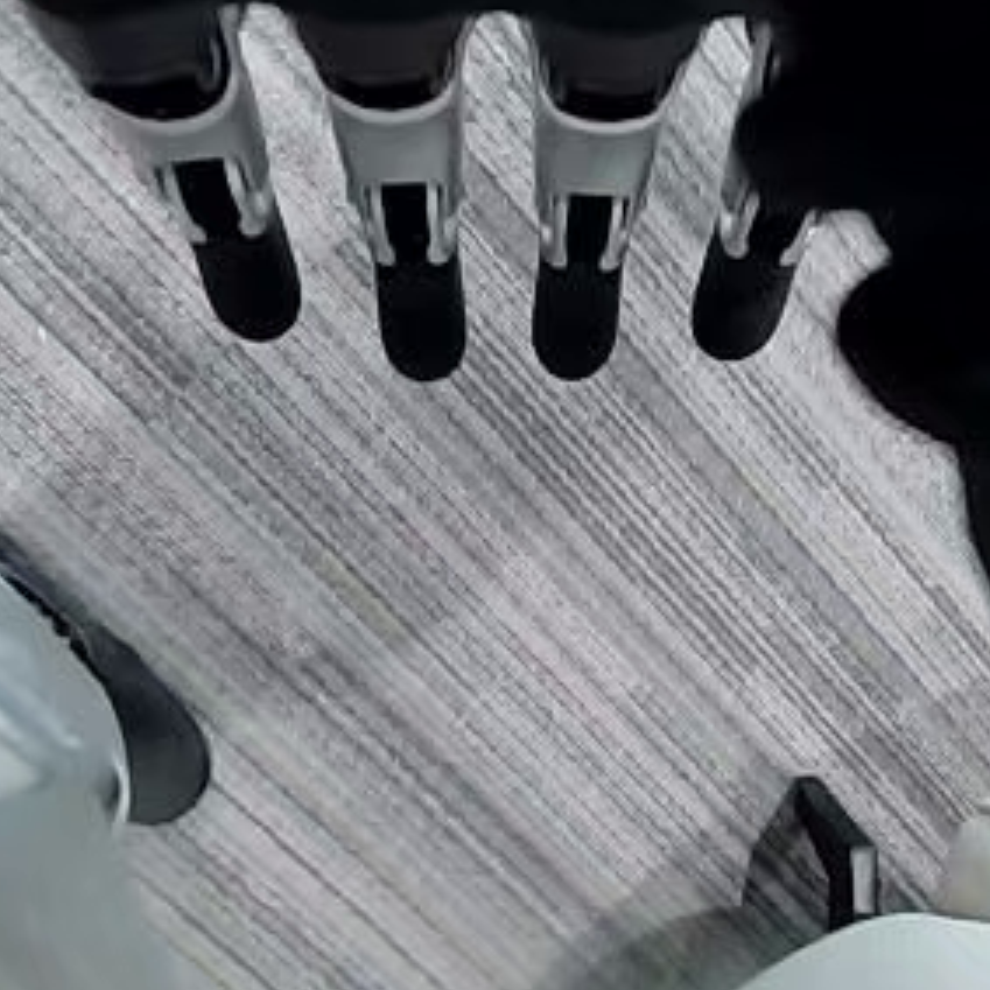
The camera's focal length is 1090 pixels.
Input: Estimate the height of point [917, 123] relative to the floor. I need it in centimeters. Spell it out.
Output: fifty-one centimetres
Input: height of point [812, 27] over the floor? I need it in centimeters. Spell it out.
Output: fifty centimetres
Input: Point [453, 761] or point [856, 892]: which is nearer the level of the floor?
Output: point [453, 761]
